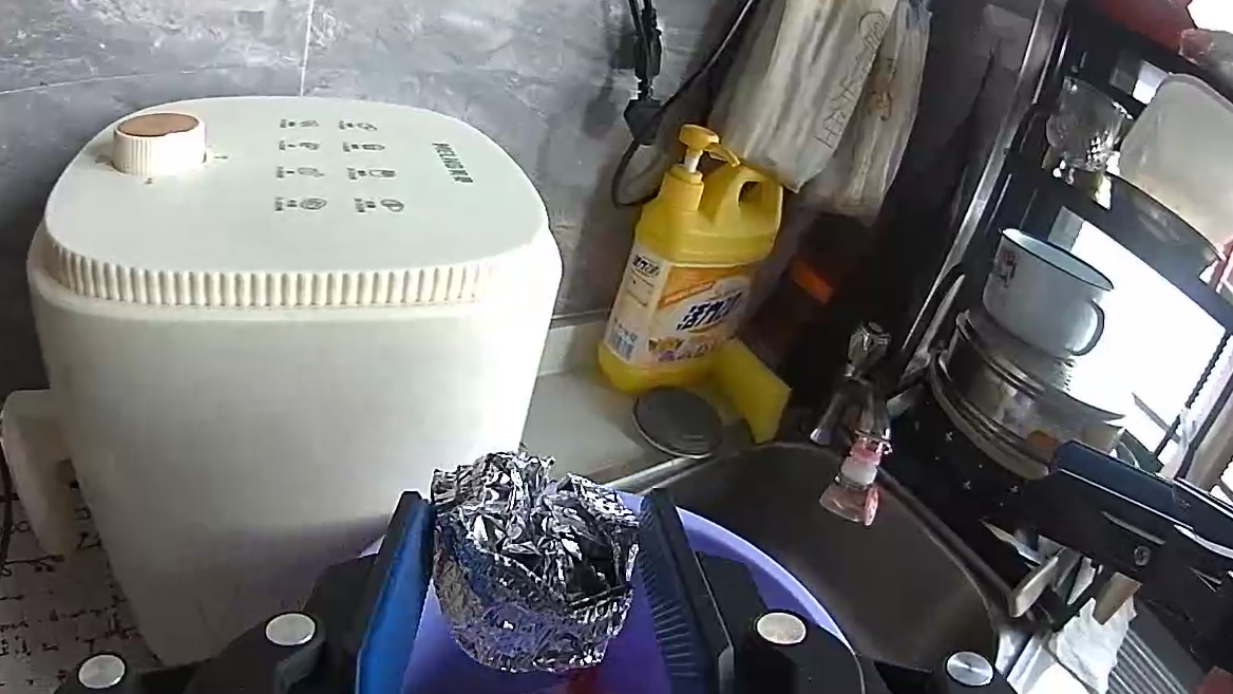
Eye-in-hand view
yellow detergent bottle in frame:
1
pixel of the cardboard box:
not found
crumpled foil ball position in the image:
(533,578)
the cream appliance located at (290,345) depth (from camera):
0.174 metres
